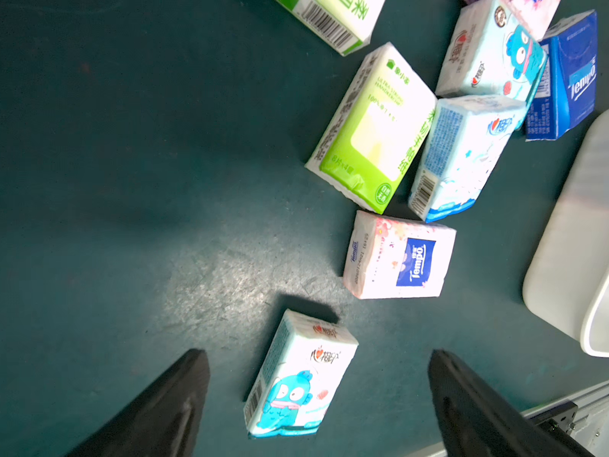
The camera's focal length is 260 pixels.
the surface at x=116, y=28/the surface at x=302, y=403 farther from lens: The surface at x=302, y=403
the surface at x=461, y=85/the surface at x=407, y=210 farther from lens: The surface at x=407, y=210
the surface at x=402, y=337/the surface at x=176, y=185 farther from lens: The surface at x=402, y=337
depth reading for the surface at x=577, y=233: 214 mm
